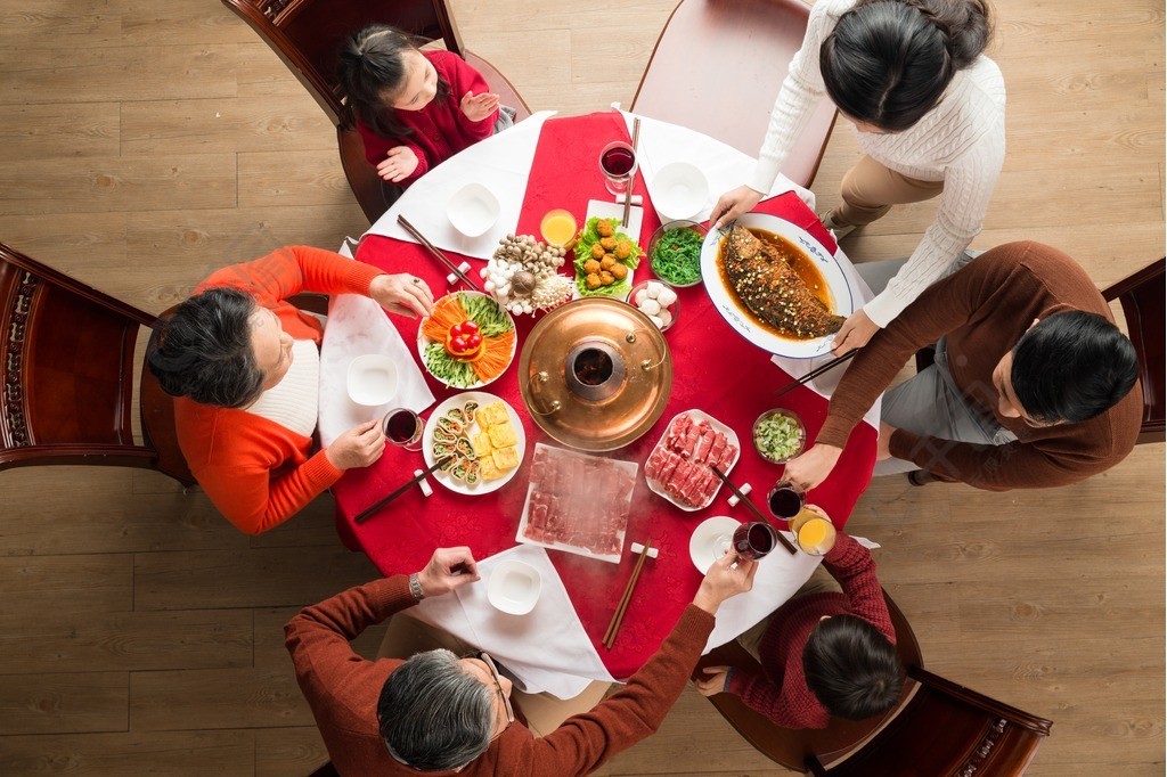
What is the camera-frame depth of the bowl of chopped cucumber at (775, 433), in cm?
180.8
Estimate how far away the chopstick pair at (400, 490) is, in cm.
180.7
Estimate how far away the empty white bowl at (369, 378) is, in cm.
185.4
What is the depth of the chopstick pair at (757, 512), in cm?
177.4
